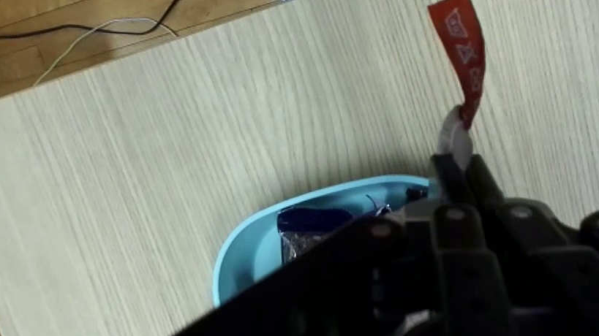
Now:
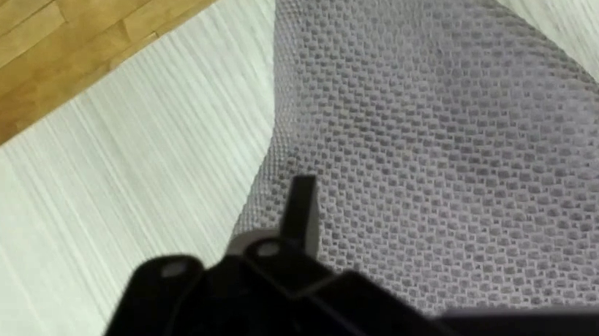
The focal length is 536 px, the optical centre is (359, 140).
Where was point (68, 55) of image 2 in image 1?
out of view
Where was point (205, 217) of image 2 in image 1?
[189, 194]
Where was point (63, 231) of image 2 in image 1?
[58, 179]
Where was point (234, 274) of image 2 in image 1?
on the gripper
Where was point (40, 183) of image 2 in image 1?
[43, 134]
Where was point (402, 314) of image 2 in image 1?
on the gripper
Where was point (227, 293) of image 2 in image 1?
on the gripper
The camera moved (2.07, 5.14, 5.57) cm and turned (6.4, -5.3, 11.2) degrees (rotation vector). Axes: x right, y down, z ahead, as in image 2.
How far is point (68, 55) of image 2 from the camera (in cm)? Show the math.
Match in image 1: out of view, so can't triangulate
Estimated depth ≈ 117.9 cm
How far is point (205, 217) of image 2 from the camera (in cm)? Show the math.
Match in image 1: (189, 194)
Lens distortion: small
With the camera's turn undone = (189, 194) rotated by (-6.4, 5.3, -11.2) degrees = (258, 280)
Disparity in y = 280 − 217 = 63 px
Pixels from centre = 280 − 140 = 140 px
Depth = (focal length × move down − pixels from centre × move ahead) / disparity = (536 × 5.14 − 140 × 5.57) / 63 = (2755.04 − 779.8) / 63 = 1975.24 / 63 = 31.4 cm
